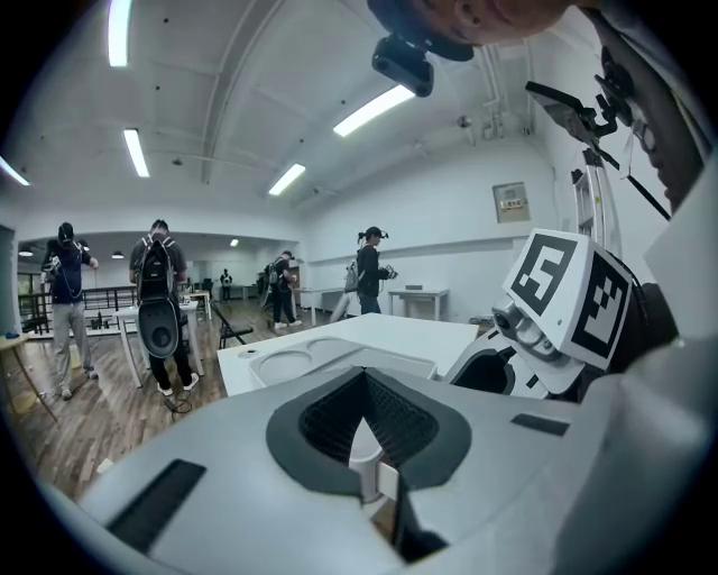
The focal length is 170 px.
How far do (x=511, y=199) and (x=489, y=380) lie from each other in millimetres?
2710

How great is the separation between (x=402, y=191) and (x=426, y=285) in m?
1.668

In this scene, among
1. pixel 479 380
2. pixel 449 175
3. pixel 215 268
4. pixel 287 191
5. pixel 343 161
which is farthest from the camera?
pixel 215 268

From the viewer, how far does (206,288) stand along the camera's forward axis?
4189 millimetres

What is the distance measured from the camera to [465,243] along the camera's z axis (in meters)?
2.238

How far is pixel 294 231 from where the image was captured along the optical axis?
436.4cm

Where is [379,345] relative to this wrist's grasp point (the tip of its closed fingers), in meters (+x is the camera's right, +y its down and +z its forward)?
(0.051, 0.148, 0.415)

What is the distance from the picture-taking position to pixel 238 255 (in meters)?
4.826

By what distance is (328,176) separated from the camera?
327.0 centimetres

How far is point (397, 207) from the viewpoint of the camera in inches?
109.02

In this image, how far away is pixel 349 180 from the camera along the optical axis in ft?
10.412

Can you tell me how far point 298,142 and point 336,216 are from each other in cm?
173.5

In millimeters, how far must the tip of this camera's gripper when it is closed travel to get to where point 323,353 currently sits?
200

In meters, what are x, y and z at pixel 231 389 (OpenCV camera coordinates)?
(-0.270, 0.221, 0.266)

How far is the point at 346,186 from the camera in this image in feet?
11.236

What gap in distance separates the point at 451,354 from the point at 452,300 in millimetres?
2340

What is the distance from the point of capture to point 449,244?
2.367 metres

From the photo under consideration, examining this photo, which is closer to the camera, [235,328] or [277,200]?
[235,328]

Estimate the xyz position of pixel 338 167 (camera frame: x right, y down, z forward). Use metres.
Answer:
(-0.465, -2.306, 3.001)

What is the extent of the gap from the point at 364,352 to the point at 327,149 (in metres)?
3.380

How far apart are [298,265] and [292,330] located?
2270mm

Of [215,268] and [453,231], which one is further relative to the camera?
[215,268]

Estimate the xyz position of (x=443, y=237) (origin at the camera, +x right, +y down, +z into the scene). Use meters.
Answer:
(1.237, -0.684, 2.362)

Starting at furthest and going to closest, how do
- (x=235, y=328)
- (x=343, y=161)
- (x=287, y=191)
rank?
1. (x=287, y=191)
2. (x=343, y=161)
3. (x=235, y=328)

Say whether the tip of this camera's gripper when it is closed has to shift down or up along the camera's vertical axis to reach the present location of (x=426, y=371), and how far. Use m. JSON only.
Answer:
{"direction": "down", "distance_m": 0.071}

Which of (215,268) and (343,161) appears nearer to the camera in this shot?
(343,161)

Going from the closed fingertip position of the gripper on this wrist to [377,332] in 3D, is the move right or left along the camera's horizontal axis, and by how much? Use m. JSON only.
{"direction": "right", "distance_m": 0.055}
